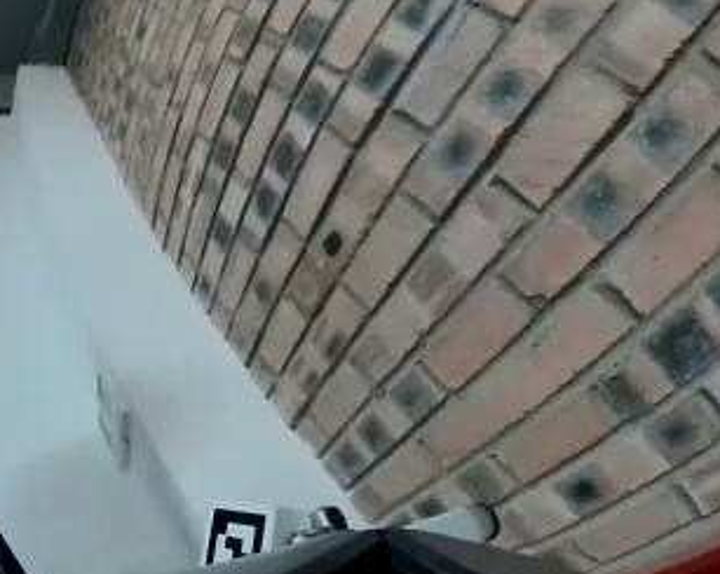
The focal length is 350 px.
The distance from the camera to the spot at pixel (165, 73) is 595 millimetres.
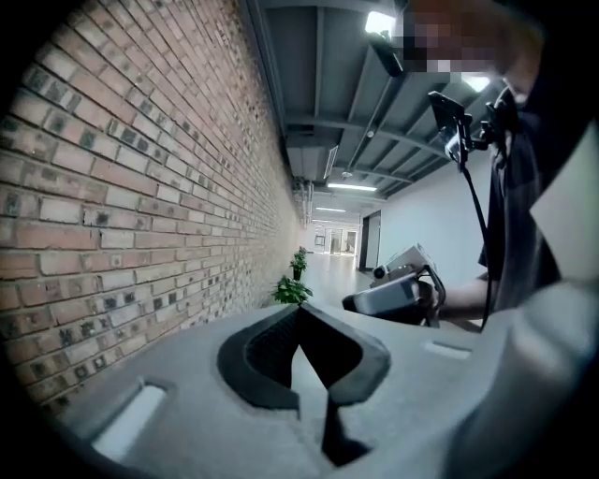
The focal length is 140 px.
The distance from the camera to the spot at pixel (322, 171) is 2554 millimetres.
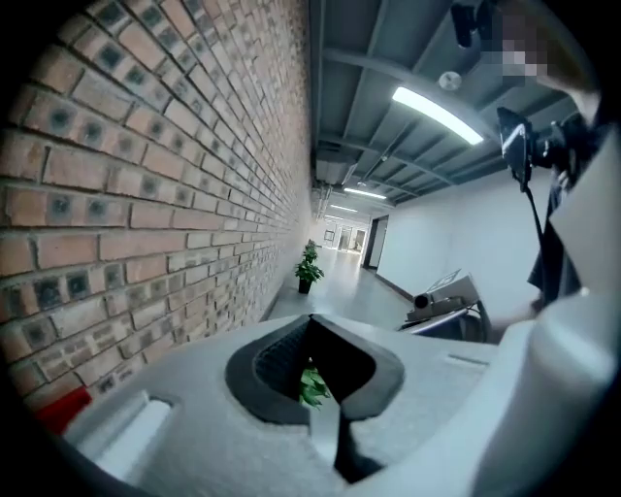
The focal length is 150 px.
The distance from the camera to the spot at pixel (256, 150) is 640 millimetres.
